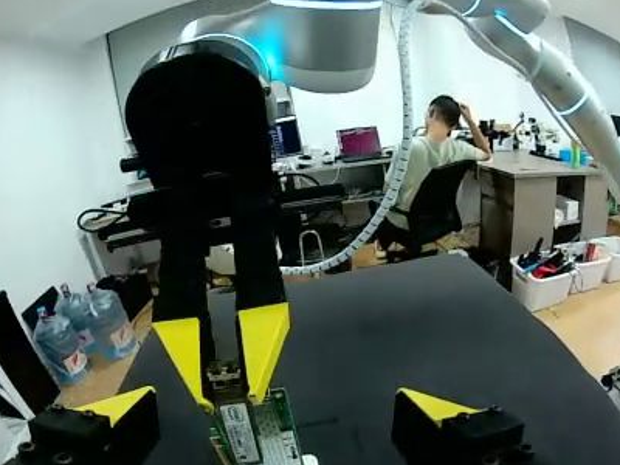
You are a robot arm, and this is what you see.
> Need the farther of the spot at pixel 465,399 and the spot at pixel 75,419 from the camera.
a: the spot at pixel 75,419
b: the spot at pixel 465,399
b
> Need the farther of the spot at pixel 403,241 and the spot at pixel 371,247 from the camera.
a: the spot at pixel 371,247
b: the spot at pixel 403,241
a
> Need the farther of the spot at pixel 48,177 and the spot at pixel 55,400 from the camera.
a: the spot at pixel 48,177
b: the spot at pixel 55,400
a
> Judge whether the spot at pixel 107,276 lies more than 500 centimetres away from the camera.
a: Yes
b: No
b
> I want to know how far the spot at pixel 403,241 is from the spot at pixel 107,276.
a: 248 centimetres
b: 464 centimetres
a
